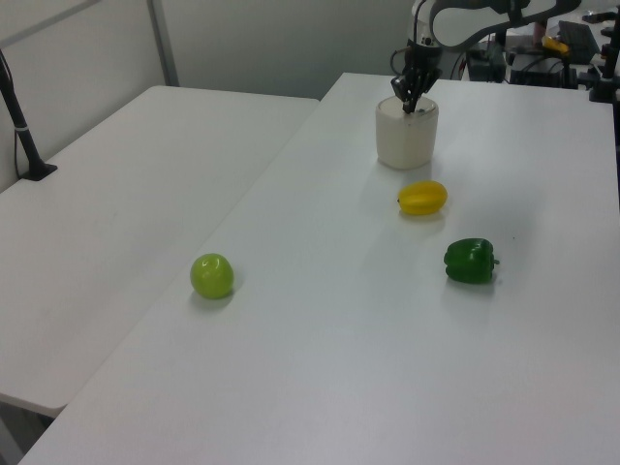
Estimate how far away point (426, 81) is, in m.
1.283
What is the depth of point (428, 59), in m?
1.207
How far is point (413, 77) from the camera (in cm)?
125.3
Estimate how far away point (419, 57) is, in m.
1.206
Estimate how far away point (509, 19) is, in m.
0.976
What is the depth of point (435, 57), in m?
1.210
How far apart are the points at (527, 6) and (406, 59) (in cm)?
32.1
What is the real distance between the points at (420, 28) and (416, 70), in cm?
10.3
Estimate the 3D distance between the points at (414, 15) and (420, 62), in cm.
9.7
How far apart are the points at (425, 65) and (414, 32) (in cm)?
7.5
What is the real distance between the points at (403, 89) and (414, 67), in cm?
5.4
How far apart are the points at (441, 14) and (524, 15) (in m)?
0.140
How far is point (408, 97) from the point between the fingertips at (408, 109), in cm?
5.8
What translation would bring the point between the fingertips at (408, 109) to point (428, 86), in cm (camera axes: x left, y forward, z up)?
-3.9, -3.7, 4.4
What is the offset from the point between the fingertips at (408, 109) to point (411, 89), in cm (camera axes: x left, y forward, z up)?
0.4, -6.3, 3.1
